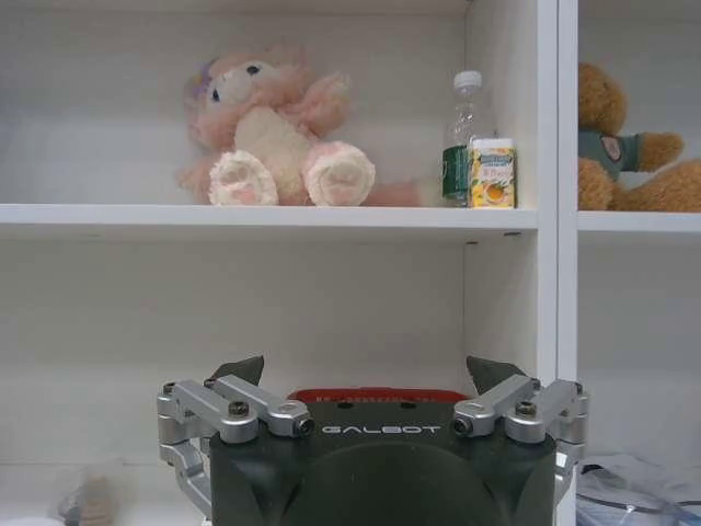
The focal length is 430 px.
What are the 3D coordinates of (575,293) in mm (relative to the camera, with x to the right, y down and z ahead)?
(213, 25, 393)

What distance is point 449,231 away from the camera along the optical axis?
433 mm

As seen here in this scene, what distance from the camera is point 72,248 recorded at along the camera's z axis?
2.038 ft

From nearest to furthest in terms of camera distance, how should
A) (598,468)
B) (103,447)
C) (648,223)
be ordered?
(648,223), (598,468), (103,447)

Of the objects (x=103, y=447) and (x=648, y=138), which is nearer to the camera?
(x=648, y=138)

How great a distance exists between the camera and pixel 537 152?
398 millimetres

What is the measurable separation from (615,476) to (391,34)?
66.9cm

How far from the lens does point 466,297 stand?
2.021ft

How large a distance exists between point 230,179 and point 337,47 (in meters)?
0.322

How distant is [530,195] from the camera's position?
40.9 centimetres

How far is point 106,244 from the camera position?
622mm

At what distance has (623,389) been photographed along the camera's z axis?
0.632m

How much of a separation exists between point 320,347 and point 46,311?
40.4 cm

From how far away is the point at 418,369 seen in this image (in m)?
0.626

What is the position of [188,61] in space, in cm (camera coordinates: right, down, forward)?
(-23.1, -30.1, 62.5)

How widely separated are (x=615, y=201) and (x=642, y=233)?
0.105 metres

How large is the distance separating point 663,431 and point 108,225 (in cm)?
78.6

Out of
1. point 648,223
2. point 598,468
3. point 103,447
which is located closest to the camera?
point 648,223

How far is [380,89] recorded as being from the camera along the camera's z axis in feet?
2.073

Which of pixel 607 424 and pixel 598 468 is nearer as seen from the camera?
pixel 598 468

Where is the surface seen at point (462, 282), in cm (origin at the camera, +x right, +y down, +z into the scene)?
(17.2, 2.4, 63.0)

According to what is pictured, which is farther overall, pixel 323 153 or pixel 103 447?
pixel 103 447

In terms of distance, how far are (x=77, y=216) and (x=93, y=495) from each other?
351 mm
